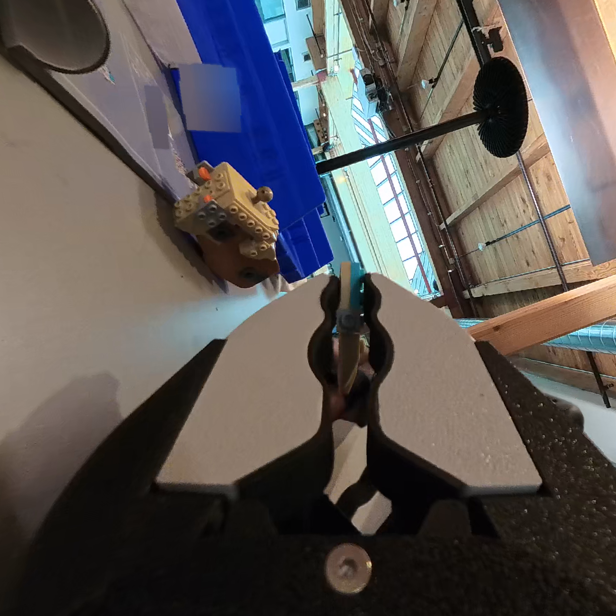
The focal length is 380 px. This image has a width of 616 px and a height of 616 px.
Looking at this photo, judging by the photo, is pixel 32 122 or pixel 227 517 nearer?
pixel 227 517

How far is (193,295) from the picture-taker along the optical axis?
235 mm

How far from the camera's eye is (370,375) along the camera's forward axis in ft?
0.713

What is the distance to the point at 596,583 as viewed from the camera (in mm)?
46

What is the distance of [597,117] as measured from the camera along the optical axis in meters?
1.961

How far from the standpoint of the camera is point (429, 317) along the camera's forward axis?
9.9cm

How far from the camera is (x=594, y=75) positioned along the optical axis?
1972 mm

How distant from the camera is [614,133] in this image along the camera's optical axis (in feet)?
6.396

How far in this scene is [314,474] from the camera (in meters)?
0.072

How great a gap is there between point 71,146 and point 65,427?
0.367ft

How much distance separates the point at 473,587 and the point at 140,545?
46mm

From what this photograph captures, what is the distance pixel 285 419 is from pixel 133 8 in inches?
15.26

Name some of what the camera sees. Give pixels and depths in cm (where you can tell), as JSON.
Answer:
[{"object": "blue bin", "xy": [247, 99]}, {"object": "larger tan build", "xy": [226, 219], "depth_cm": 23.9}]

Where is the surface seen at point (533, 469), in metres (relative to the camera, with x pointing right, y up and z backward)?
(0.039, -0.028, -0.061)

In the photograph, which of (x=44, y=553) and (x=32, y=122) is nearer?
(x=44, y=553)

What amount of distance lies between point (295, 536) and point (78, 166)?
0.161 m

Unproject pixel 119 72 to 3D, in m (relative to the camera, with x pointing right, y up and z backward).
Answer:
(-0.104, 0.136, -0.236)
